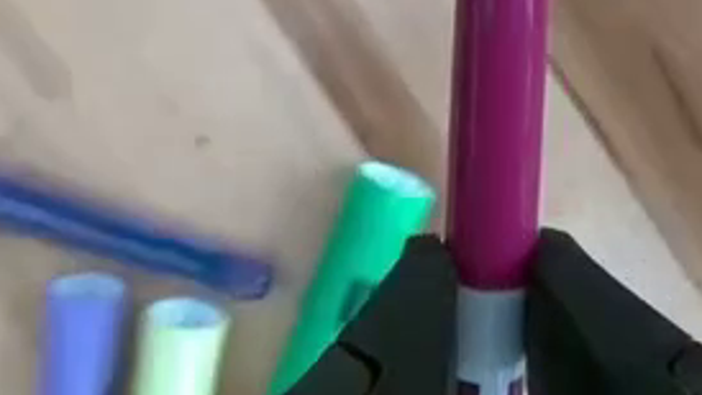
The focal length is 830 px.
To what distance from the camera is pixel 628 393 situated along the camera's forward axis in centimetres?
6.5

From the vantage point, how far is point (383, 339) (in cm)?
7.6

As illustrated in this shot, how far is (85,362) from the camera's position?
7.86 inches

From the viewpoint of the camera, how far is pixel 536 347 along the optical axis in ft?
0.290

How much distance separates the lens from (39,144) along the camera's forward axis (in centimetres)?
20.3

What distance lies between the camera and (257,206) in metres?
0.196

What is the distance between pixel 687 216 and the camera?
0.177m

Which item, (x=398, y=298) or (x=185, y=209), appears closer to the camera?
(x=398, y=298)

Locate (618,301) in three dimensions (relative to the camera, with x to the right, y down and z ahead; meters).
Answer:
(0.027, 0.010, 0.083)

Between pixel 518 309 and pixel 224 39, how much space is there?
114 mm

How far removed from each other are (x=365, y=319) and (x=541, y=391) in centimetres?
2.1

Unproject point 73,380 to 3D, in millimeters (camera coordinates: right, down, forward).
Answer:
(-63, 42, 200)

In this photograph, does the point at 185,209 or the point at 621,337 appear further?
the point at 185,209

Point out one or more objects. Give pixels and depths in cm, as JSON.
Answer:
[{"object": "magenta marker", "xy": [500, 78], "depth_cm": 9.2}]

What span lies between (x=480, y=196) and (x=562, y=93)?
9.0 cm

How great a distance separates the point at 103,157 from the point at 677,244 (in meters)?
0.133

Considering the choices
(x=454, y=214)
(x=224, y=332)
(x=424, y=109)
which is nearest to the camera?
(x=454, y=214)

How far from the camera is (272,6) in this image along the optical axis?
184mm
